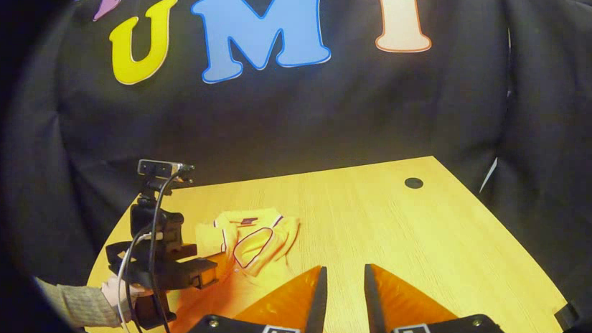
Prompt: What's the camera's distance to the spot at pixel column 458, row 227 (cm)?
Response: 37.3

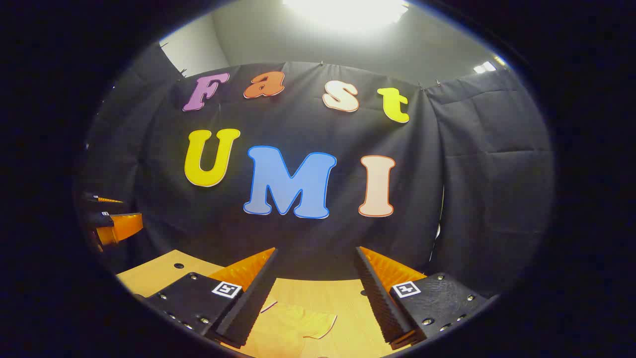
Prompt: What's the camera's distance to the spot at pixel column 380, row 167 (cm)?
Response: 69.2

